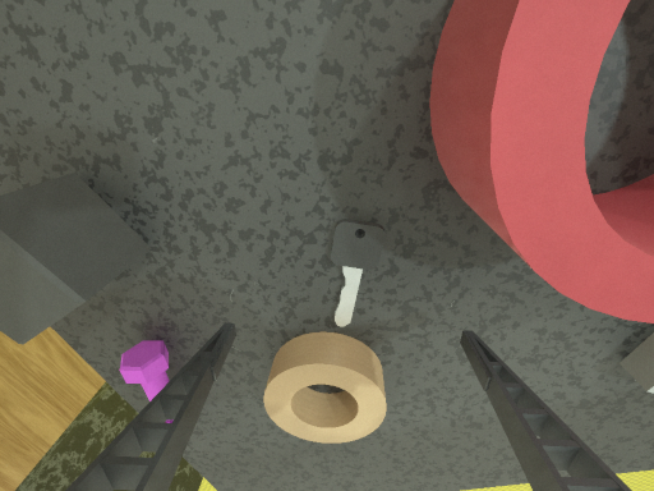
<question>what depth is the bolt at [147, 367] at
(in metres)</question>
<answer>0.142 m</answer>
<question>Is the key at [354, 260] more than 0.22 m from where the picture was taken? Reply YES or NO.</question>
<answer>NO</answer>
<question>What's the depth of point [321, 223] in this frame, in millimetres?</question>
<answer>119 mm</answer>
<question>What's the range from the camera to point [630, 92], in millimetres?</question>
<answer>92 mm</answer>
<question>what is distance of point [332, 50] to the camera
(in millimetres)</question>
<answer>92 mm</answer>
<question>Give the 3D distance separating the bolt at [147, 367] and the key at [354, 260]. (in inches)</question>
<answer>4.3 in</answer>
